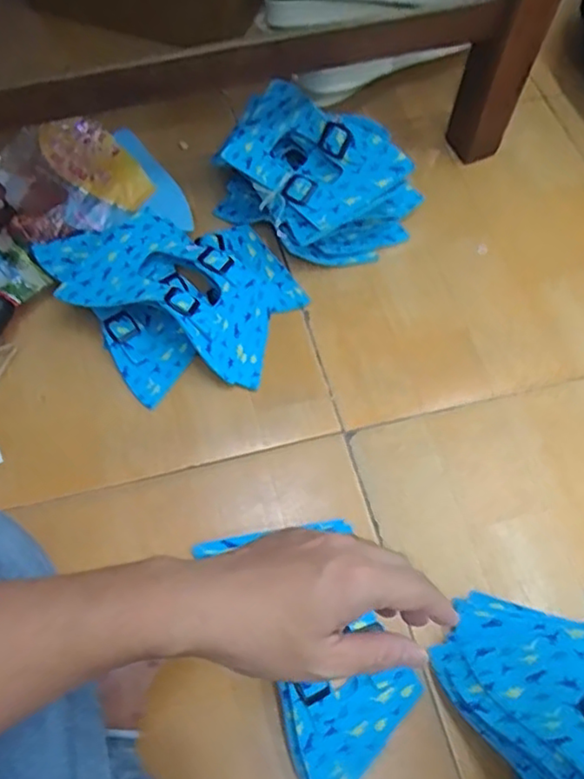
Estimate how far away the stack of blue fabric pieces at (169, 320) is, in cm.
64.8
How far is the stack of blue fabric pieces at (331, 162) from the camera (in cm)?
68.2
